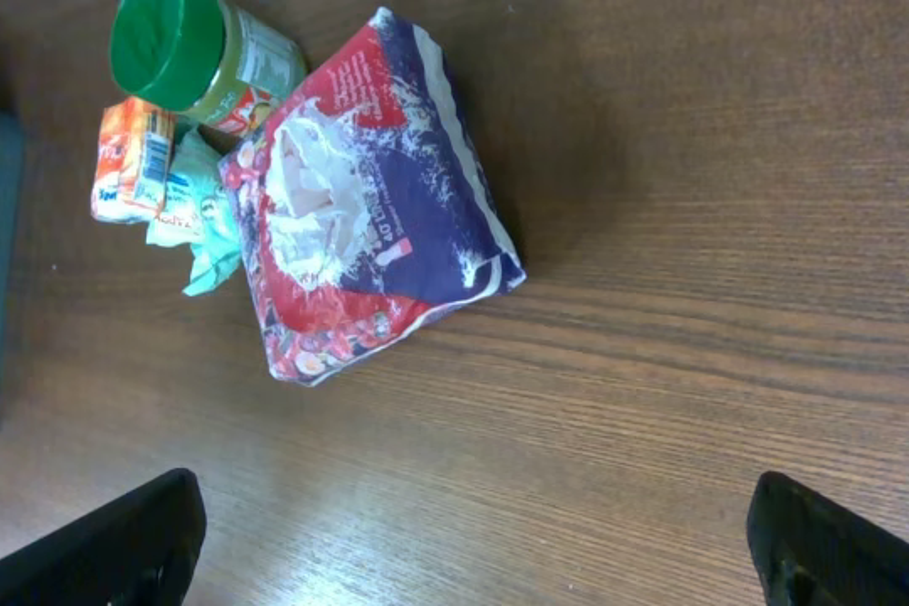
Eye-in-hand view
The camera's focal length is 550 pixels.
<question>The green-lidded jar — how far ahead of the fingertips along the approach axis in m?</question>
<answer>0.225</answer>
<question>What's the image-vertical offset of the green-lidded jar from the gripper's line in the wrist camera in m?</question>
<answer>up 0.069</answer>
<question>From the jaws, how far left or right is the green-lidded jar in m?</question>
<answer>left 0.135</answer>
